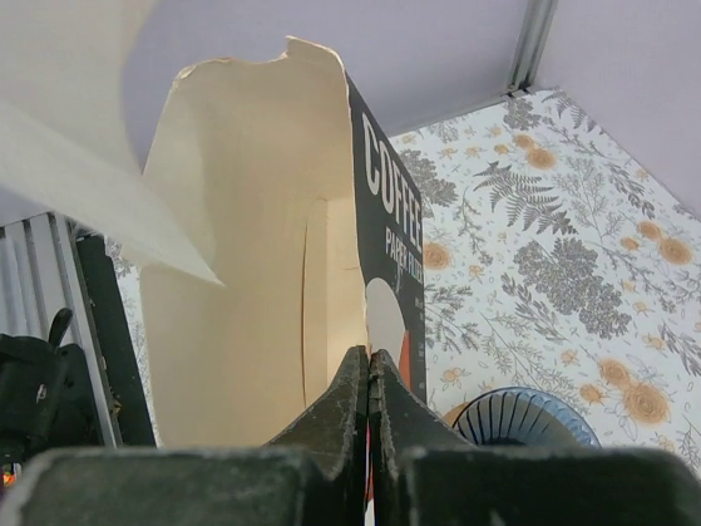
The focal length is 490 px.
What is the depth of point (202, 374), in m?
0.170
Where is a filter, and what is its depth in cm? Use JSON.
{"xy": [512, 414], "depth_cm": 32.1}
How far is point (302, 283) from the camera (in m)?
0.220
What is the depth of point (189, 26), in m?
0.536
